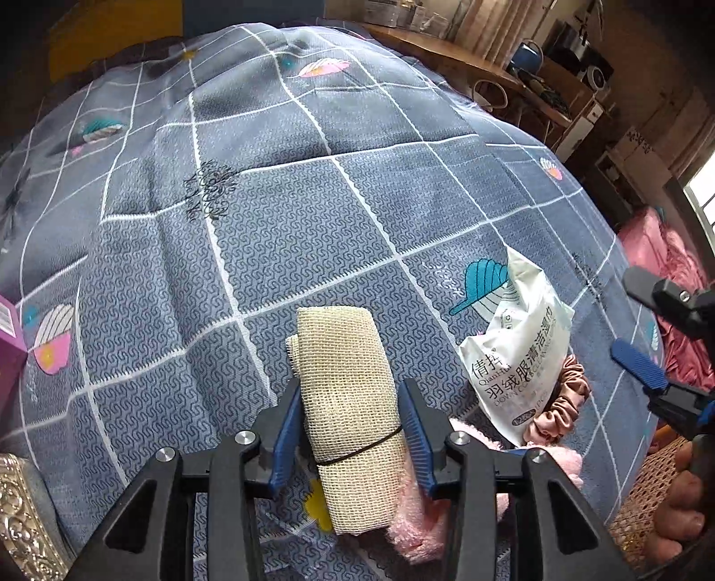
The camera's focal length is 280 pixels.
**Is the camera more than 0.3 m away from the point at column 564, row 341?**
no

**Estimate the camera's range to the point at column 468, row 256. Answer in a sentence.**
From where the picture was taken, the point at column 468, row 256 is about 18.6 cm away.

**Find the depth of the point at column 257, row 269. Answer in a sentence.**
The point at column 257, row 269 appears at a camera distance of 14.8 cm.

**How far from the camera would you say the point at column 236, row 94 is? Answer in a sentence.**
The point at column 236, row 94 appears at a camera distance of 20.1 cm.

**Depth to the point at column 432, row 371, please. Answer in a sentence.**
Relative to the camera, the point at column 432, row 371 sits at a depth of 14.8 cm.

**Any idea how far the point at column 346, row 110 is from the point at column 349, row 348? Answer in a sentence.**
The point at column 349, row 348 lies at a distance from the point at column 346, row 110 of about 23.9 cm.

